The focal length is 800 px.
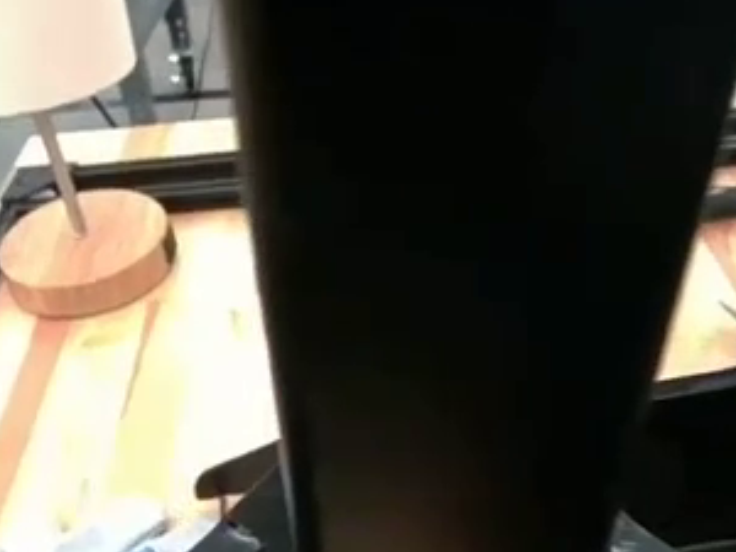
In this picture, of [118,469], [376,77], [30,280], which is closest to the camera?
[376,77]

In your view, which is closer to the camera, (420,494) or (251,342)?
(420,494)

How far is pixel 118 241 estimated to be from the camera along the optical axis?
0.618 metres

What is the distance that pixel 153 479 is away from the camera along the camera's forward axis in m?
0.469

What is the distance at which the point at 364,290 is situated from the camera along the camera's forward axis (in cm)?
4.7

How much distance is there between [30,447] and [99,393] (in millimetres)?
56

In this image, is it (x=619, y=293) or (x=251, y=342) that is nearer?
(x=619, y=293)

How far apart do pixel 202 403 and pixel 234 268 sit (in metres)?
0.138

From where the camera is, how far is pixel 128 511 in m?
0.436

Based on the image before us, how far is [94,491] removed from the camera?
466mm

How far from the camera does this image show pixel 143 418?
0.510m

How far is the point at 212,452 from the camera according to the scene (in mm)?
482

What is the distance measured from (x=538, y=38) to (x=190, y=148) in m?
0.719

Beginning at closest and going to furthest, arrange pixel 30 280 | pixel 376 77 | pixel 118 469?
pixel 376 77, pixel 118 469, pixel 30 280

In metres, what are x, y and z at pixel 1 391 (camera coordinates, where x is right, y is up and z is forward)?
(-0.258, -0.081, 0.544)

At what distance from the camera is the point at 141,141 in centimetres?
74.1

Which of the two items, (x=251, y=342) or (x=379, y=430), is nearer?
(x=379, y=430)

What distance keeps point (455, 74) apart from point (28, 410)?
1.802 ft

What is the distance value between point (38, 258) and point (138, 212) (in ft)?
0.285

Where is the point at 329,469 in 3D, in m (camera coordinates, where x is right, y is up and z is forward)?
(-0.003, -0.013, 0.053)

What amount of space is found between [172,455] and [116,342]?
0.409 feet

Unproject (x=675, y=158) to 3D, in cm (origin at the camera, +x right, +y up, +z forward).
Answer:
(1.6, 0.6, 4.3)

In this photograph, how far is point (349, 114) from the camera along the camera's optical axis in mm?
42
